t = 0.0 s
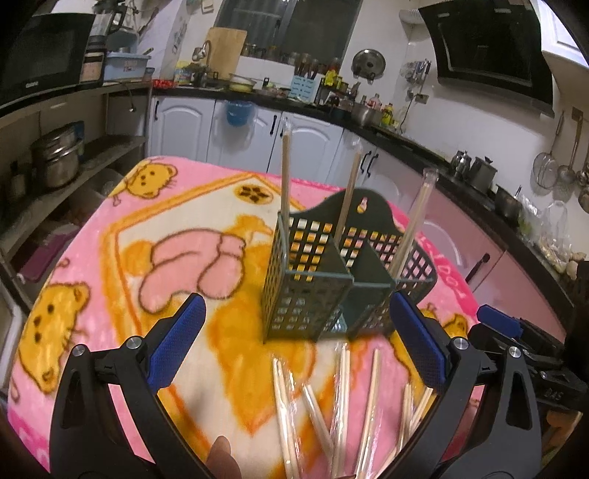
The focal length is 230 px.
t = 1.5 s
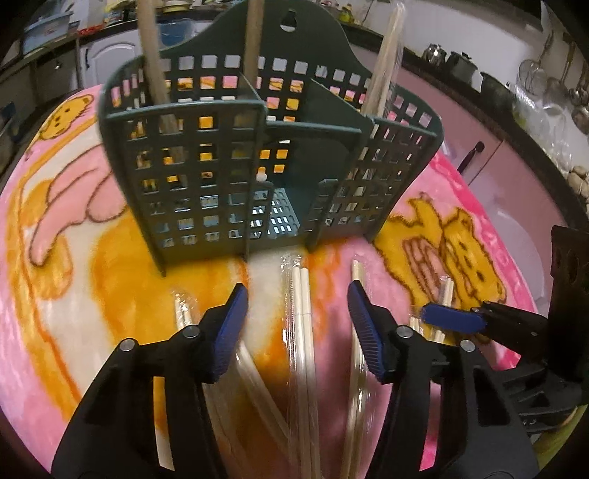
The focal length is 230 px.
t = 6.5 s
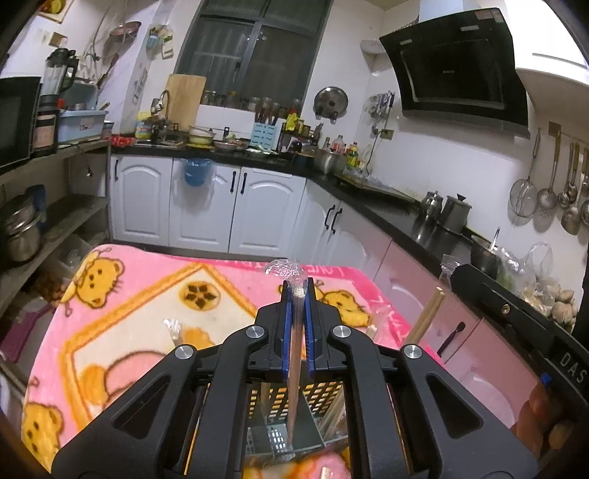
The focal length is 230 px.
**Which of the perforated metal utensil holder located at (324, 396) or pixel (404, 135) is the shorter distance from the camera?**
The perforated metal utensil holder located at (324, 396) is nearer.

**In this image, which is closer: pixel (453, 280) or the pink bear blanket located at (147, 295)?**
Pixel (453, 280), it seems.

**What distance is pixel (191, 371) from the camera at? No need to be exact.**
Approximately 6 centimetres.

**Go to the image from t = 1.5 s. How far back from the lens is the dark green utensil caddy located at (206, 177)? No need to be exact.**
10 centimetres, roughly.

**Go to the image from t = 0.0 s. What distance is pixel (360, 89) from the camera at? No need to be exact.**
Looks like 161 centimetres.

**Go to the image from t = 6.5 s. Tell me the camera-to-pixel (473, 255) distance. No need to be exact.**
About 49 centimetres from the camera.

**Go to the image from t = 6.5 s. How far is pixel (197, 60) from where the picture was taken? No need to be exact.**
Pixel (197, 60) sits about 140 centimetres away.

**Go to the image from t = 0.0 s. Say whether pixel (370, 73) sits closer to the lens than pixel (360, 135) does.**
no

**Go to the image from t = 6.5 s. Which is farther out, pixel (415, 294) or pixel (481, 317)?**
Pixel (415, 294) is more distant.

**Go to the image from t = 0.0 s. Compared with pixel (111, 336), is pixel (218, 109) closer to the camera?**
no

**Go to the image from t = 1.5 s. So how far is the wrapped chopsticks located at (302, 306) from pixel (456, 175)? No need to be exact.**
About 41 centimetres.

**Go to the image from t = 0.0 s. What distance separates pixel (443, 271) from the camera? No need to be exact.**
About 45 centimetres.

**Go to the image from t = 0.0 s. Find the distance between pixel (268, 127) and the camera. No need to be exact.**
About 127 centimetres.

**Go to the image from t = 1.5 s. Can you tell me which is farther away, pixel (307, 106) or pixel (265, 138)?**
The more distant is pixel (307, 106).

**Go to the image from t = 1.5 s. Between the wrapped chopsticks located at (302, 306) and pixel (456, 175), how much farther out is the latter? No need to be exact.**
My estimate is 22 centimetres.

